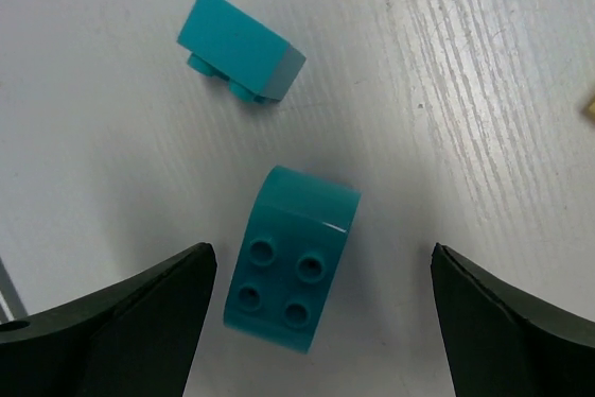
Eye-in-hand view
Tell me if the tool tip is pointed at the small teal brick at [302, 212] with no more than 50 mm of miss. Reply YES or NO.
YES
